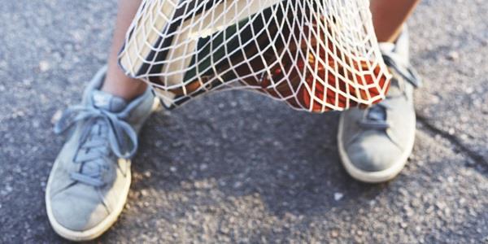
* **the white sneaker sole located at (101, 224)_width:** 0.11 m.
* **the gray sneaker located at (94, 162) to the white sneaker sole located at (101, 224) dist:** 0.10 m.
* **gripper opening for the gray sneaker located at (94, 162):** 0.10 m.
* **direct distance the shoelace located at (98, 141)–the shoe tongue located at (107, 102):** 0.06 m.
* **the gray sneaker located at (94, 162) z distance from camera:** 1.37 m.
